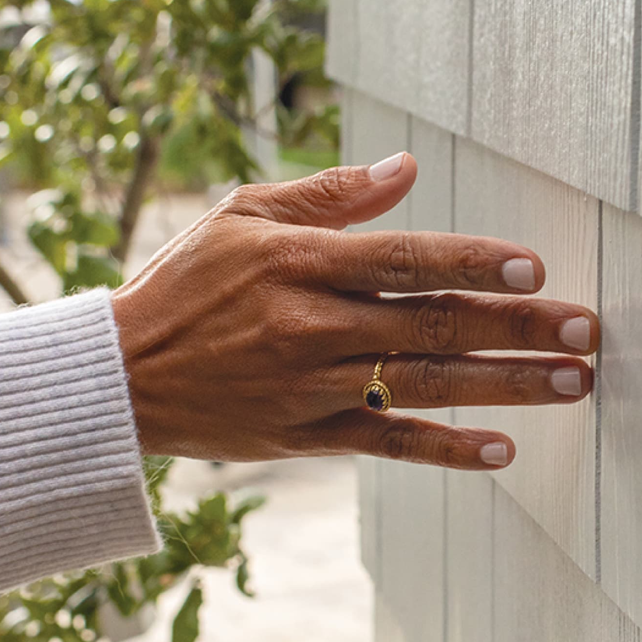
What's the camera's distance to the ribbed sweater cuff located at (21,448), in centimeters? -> 78.4
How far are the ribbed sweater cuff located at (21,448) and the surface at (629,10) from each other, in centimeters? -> 29.1
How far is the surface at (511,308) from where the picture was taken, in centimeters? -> 67.6
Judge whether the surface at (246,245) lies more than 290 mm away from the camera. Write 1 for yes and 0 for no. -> 1
